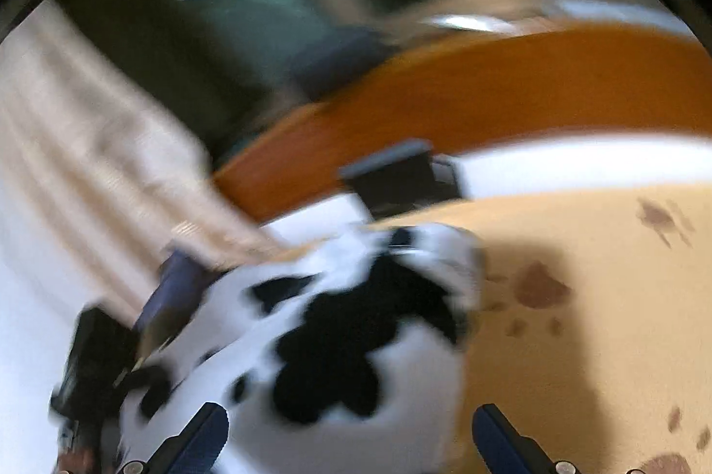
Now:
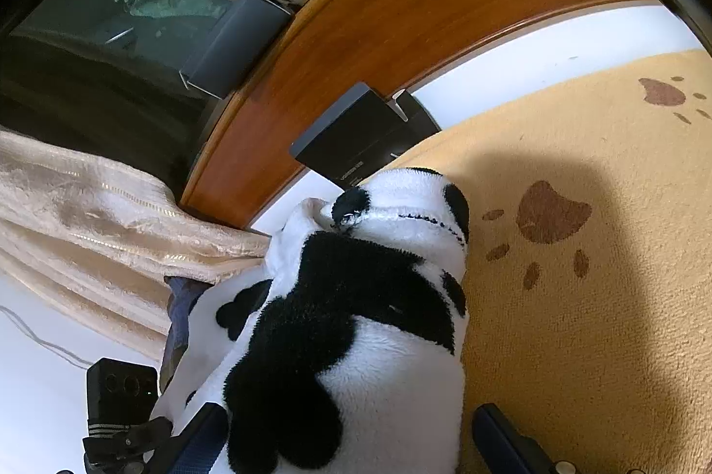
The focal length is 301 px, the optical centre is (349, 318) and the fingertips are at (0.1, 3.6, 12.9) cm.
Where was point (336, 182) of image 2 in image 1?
[371, 213]
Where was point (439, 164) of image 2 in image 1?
[465, 226]
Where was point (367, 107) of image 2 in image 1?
[418, 160]
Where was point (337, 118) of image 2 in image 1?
[394, 162]
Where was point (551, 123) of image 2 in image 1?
[558, 218]
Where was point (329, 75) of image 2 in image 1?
[395, 122]
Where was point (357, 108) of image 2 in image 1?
[413, 160]
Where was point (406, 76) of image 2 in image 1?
[458, 146]
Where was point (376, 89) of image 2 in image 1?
[430, 148]
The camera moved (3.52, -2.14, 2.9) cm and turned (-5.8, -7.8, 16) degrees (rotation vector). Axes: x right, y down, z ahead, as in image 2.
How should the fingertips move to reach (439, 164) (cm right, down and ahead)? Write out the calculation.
Same point in image 1: (465, 226)
Lens distortion: too large to triangulate
Depth by eye ≈ 19.7 cm
Right of the camera ≈ 6.8 cm
Down from the camera ≈ -11.5 cm
From the fingertips = (right, down, depth) - fingertips = (6.8, -11.5, 19.7) - (0.1, 3.6, 12.9) = (6.7, -15.1, 6.8) cm
Would closing now pinch that exact spot? no
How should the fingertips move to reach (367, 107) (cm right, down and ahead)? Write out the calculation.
Same point in image 1: (418, 160)
Lens distortion: large, but it has little effect on this depth
Without the rotation = (418, 160) rotated by (5.8, 7.8, -16) degrees = (412, 92)
Shift in x = 412 - 367 = 45 px
Pixels from centre = 412 - 349 = 63 px
Depth = (focal length × move right - pixels from centre × move ahead) / shift = (301 × 3.52 - 63 × 2.9) / 45 = (1059.52 - 182.7) / 45 = 876.82 / 45 = 19.5 cm
Right of the camera ≈ 1.5 cm
Down from the camera ≈ -16.7 cm
From the fingertips = (right, down, depth) - fingertips = (1.5, -16.7, 19.5) - (0.1, 3.6, 12.9) = (1.4, -20.3, 6.6) cm
Would closing now pinch that exact spot? no
